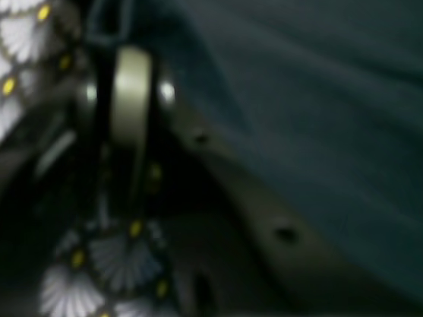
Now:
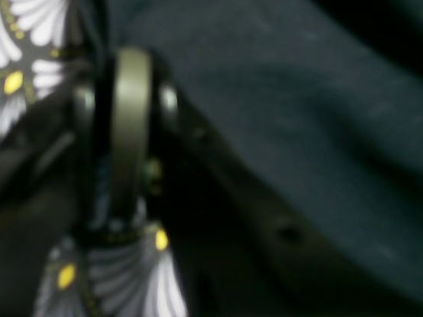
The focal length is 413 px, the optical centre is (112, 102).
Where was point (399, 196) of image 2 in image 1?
out of view
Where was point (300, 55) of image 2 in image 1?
out of view
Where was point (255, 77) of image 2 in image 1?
out of view
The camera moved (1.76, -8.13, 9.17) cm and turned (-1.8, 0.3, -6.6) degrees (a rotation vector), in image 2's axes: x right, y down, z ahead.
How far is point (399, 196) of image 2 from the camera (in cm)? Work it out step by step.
In image 1: out of view, so can't triangulate
Depth ≈ 11.9 cm
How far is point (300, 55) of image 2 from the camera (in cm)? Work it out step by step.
In image 1: out of view, so can't triangulate
Depth ≈ 12.3 cm
